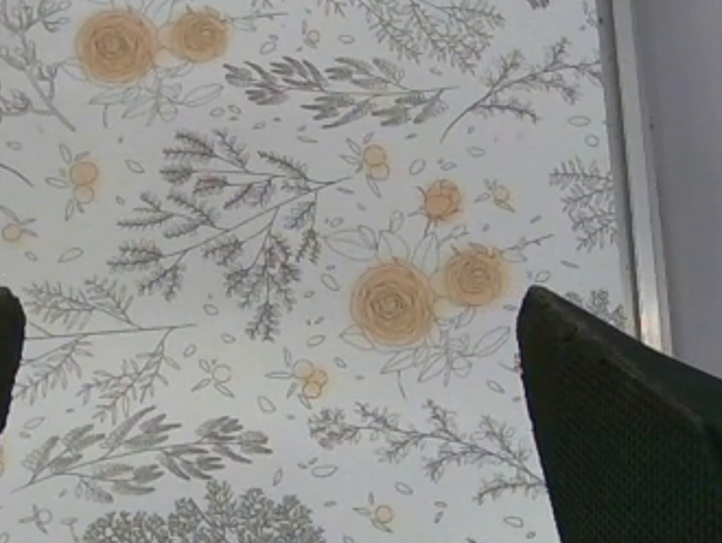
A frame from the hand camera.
How far into the scene is pixel (388, 489), counting from the camera? A rough figure will do. 394 mm
i need the depth for pixel (324, 399)
A rough figure will do. 395 mm
Estimate the distance from the camera to pixel (62, 250). A rough figure will do. 384 mm
depth from camera for pixel (263, 152)
A rough figure will do. 407 mm
What distance separates pixel (261, 458) from the camera? A rough figure will do. 387 mm
I'm checking: pixel (534, 500) further than 200 mm from the camera? Answer yes or no. Yes
Estimate how far from the lens pixel (138, 141) is. A rough figure will do. 397 mm
